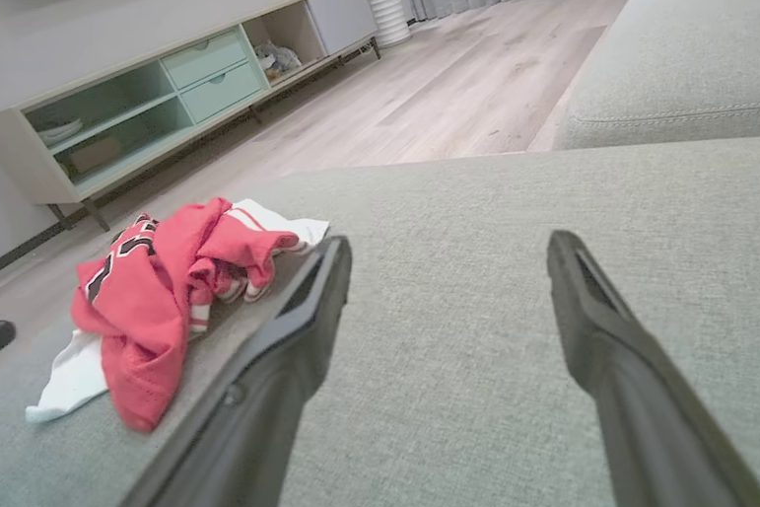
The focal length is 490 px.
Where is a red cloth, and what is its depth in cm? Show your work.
Location: (176, 261)
Endpoints: (102, 364), (230, 202)
Span in pixels = sqrt((230 - 102)**2 + (364 - 202)**2) = 206 px
Actual span ~ 13.6 cm
Depth = focal length * actual span / span in pixels = 490 * 13.6 / 206 = 32.3 cm
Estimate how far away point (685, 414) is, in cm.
6.5
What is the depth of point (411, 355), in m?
0.232
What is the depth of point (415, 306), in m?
0.261
